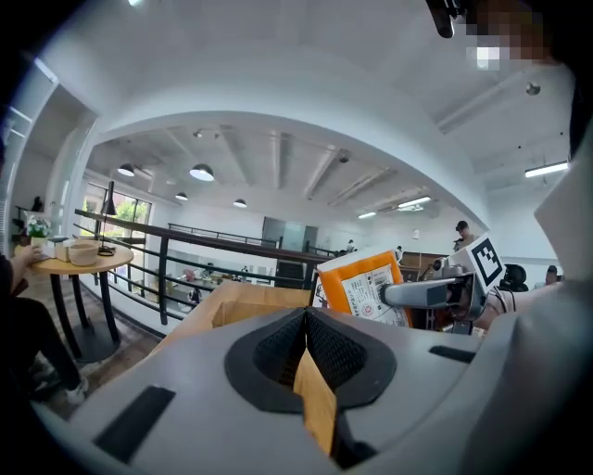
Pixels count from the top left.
From this vantage point, how far off is the pack @ [366, 284] (cm)? Just the number. 14.4
Looking at this photo, what's the depth of the spot at pixel [353, 217] (cm)? Just the number. 704.2
Let me know whether the spot at pixel [252, 145] is farther from the camera than 210 cm. yes
